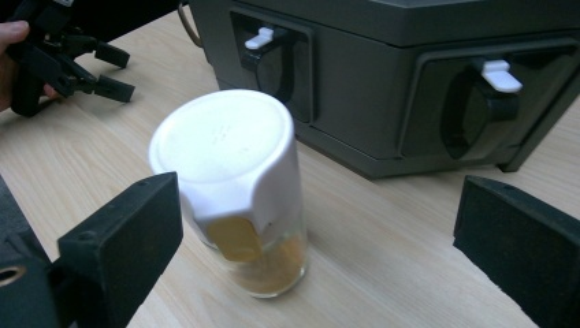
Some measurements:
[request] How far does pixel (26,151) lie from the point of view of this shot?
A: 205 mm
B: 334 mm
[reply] B: 334 mm
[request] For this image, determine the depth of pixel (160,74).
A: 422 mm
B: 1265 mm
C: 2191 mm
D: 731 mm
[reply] A: 422 mm
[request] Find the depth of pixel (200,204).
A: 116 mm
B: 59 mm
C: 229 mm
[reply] A: 116 mm
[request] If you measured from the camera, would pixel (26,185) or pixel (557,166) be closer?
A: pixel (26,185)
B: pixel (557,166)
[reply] B: pixel (557,166)
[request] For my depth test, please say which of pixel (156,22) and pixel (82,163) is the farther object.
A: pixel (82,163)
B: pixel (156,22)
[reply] B: pixel (156,22)
